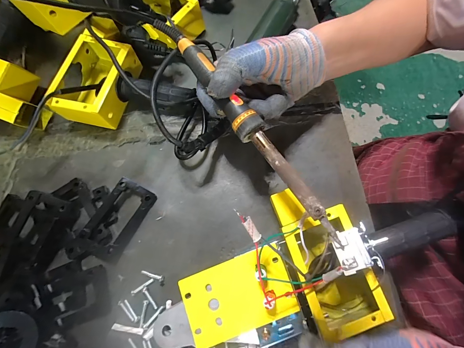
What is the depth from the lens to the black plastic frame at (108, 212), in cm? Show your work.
Edge pixels: (139, 184), (92, 255)
Physical size across the view ≈ 9.0 cm
Size in pixels = √((139 − 92)² + (255 − 184)²) = 85 px
Focal length ≈ 230 px
Depth = focal length × physical size ÷ size in pixels = 230 × 9.0 ÷ 85 = 24.4 cm
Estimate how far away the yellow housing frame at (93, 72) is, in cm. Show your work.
Edge pixels: (111, 40), (76, 122)
Physical size across the view ≈ 10.9 cm
Size in pixels = √((111 − 76)² + (122 − 40)²) = 89 px
Depth = focal length × physical size ÷ size in pixels = 230 × 10.9 ÷ 89 = 28.2 cm
